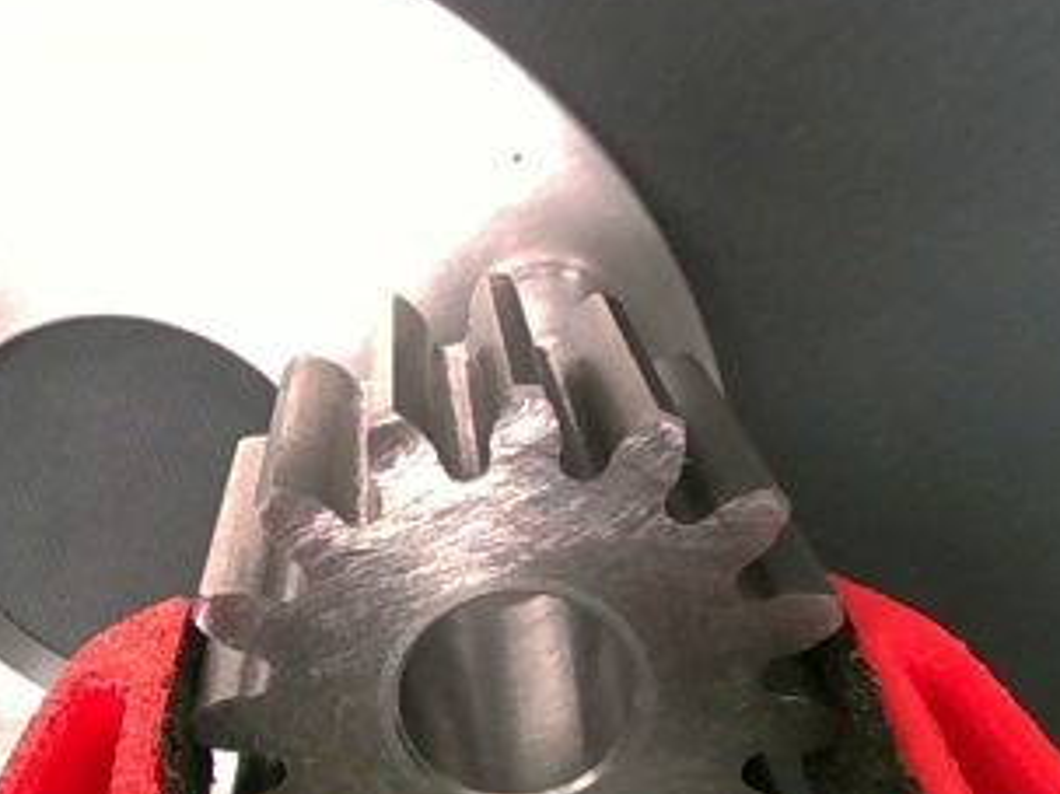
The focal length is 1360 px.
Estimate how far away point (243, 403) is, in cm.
15.6
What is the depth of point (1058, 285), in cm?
14.5
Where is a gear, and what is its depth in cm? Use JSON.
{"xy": [484, 603], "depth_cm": 8.7}
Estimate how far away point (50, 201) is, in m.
0.146
